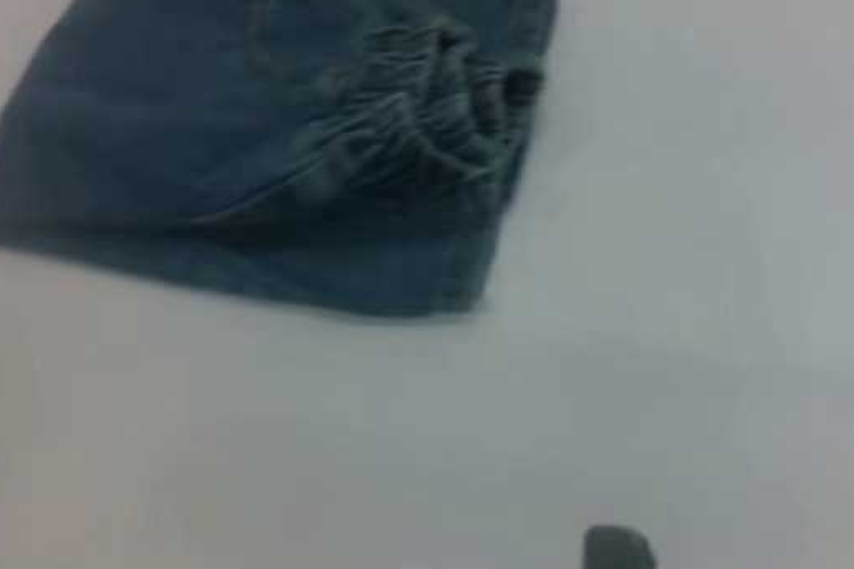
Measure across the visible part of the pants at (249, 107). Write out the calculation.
Real size ≈ 27.1 cm
Edge pixels: (26, 68), (525, 156)
Size in pixels = √((525 − 26)² + (156 − 68)²) = 507 px
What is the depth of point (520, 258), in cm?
50.5
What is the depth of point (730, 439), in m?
0.452
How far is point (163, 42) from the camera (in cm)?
55.2
